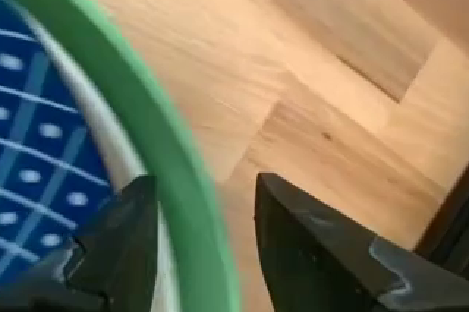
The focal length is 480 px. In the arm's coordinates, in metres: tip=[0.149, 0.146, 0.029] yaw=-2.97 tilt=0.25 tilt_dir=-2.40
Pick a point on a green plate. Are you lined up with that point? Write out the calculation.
Green plate: pixel (138, 128)
Spot straight below the gripper: (185, 157)
Error right in the image ≈ -0.013 m
Error up in the image ≈ 0.008 m
Image right, in the arm's axes = (cos(yaw), sin(yaw)) = (cos(-2.97), sin(-2.97)) = (-0.985, -0.171)
Image up, in the arm's axes = (-sin(yaw), cos(yaw)) = (0.171, -0.985)
Move = error right × image right + error up × image up = -0.013 × (-0.985, -0.171) + 0.008 × (0.171, -0.985) = (0.014, -0.006) m
Target = tip + move = (0.149, 0.146) + (0.014, -0.006) = (0.163, 0.140) m
Distance to move = √(0.014² + (-0.006)²) = 0.015 m
Lined up (within 0.02 m)? 0.015 < 0.02, so yes
